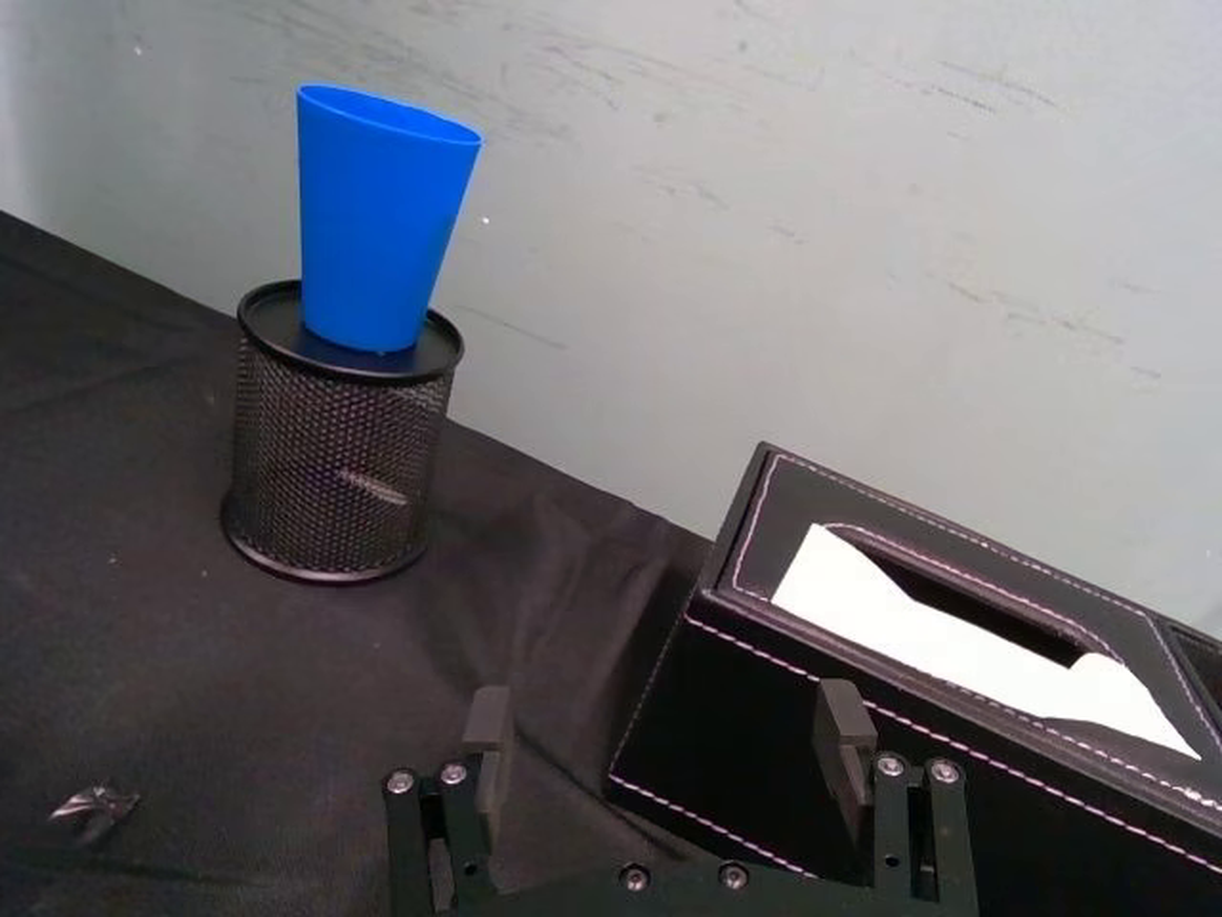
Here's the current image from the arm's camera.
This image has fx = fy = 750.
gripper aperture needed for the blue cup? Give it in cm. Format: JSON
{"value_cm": 5.0}

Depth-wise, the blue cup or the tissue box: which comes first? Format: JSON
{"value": "tissue box"}

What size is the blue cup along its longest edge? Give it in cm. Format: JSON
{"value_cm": 9.3}

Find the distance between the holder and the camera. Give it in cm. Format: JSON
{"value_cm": 27.1}

